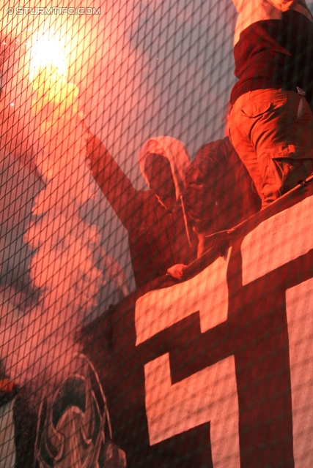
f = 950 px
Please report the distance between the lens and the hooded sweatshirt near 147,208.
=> 4.95 metres
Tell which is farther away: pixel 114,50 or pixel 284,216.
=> pixel 114,50
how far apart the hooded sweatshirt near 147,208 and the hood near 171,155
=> 0.30 metres
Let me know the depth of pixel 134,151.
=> 5.07 metres
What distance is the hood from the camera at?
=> 4.92 metres
